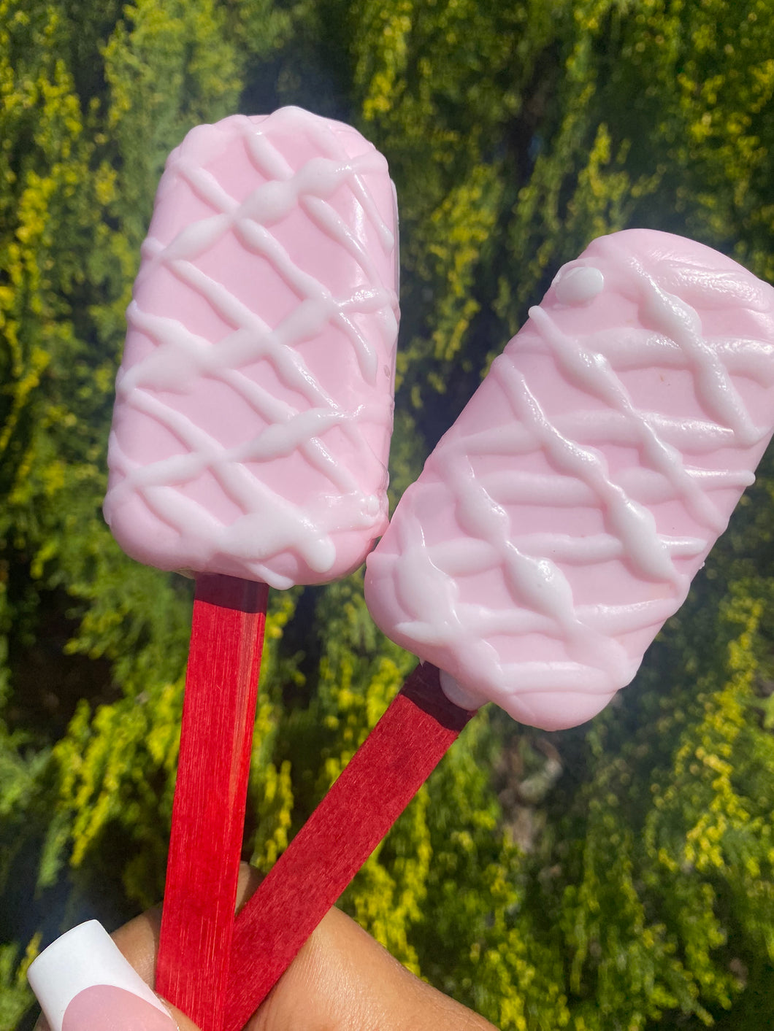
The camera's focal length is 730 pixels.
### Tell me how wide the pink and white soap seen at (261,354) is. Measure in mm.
Approximately 38mm.

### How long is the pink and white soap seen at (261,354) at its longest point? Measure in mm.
Approximately 68mm.

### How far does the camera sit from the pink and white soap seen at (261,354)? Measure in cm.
Approximately 10.4cm.

